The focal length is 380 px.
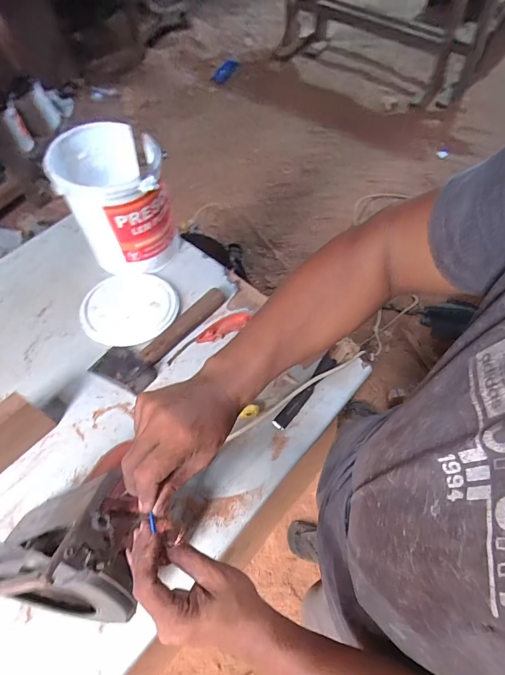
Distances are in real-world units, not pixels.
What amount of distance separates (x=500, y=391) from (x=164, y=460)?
0.265 metres

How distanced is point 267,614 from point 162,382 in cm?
45.2

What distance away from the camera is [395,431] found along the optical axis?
349 millimetres

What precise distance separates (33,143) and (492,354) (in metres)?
2.482

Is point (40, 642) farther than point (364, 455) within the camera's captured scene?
Yes

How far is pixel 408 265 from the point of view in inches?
15.73

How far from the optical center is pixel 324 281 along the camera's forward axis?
40.9cm

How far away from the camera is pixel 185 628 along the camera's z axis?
27.9 centimetres

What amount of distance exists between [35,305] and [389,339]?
118.4 centimetres

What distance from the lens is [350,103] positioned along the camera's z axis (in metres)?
2.592

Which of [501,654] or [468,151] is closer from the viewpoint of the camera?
[501,654]

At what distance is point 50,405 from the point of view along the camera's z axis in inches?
26.70

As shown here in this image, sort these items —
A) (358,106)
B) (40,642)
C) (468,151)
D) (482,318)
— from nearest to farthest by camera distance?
(482,318) < (40,642) < (468,151) < (358,106)

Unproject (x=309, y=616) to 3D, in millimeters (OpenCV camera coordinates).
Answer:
(99, 500, 573)

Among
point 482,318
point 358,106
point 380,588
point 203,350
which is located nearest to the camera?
point 482,318

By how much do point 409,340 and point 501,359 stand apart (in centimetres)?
133.6

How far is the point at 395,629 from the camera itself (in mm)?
299

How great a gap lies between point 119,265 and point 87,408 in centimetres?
31.1

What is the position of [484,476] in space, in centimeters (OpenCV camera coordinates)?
(15.6, 9.4, 22.3)

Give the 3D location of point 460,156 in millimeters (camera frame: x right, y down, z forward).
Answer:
(1019, -829, 1930)

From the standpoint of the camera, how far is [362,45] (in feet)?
7.764

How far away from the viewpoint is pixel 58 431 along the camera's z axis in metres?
0.650

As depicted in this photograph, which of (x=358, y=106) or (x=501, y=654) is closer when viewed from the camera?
(x=501, y=654)
